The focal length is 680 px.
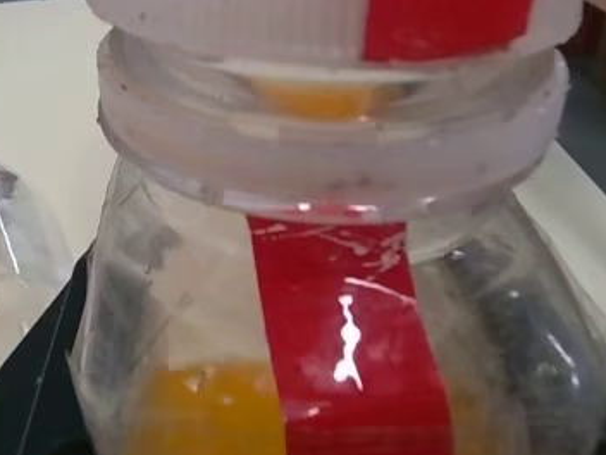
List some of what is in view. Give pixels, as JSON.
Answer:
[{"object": "clear plastic bottle", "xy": [343, 367]}]

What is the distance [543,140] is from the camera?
0.231 ft

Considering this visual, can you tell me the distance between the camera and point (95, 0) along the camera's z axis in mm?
66

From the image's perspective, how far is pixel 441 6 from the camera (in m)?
0.06

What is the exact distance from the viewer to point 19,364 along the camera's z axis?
0.223 ft

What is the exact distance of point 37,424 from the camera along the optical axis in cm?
6.2

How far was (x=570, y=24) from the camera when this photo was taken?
68 millimetres

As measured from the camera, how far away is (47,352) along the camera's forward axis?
0.07m

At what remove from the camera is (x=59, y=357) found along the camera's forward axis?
0.07 meters
